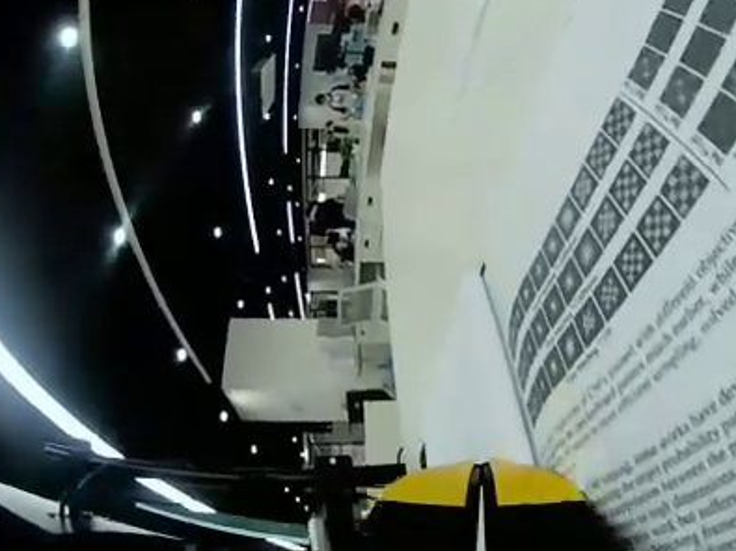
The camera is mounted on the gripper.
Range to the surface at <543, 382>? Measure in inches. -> around 3.9 inches
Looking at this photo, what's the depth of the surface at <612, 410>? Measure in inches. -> around 2.6 inches
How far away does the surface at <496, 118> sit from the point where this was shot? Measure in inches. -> around 6.6 inches
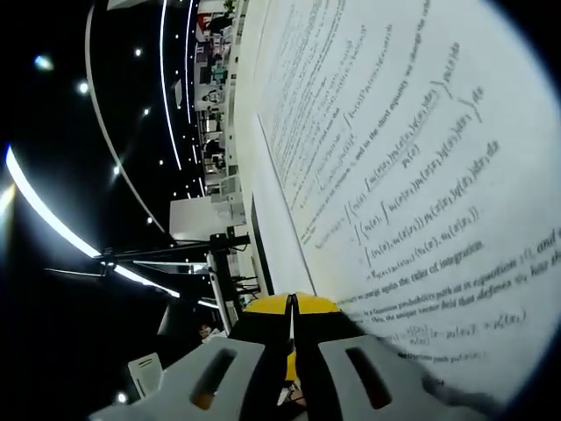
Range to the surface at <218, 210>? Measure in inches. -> around 163.0 inches
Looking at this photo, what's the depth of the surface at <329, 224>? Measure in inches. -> around 3.2 inches
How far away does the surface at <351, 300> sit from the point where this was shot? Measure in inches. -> around 2.7 inches
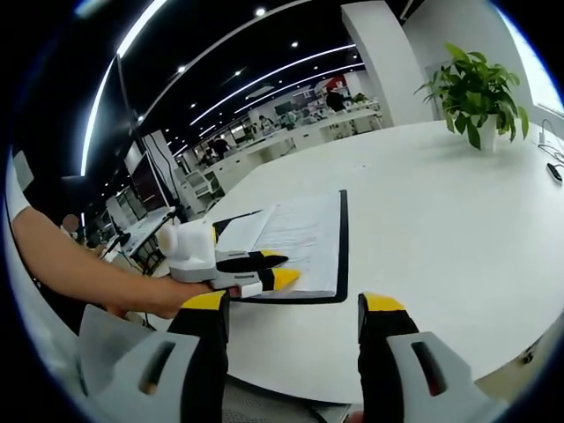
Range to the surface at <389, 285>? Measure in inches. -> around 8.1 inches
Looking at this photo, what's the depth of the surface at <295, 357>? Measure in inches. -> around 6.8 inches
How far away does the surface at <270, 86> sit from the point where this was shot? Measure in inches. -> around 209.0 inches
